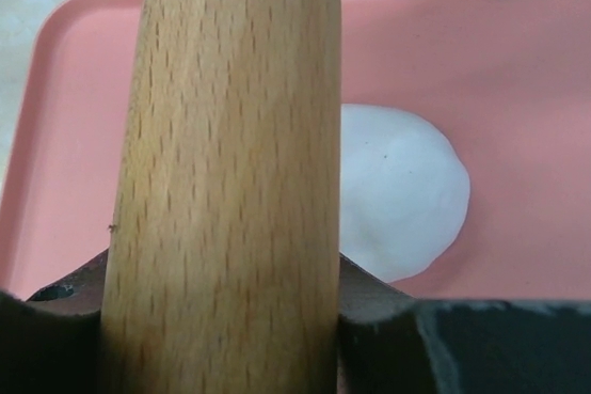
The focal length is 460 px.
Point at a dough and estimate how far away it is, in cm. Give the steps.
Location: (403, 175)
Edge pixels: (405, 112), (405, 277)
Size in the image = 277 - 112 = 165 px
Actual size ≈ 6.7 cm
Depth = focal length * actual size / size in the image = 460 * 6.7 / 165 = 18.7 cm
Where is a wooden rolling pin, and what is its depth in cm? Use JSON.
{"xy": [218, 313], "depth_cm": 5.5}
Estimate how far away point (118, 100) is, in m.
0.26
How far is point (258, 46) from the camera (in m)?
0.07
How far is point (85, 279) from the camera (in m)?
0.08
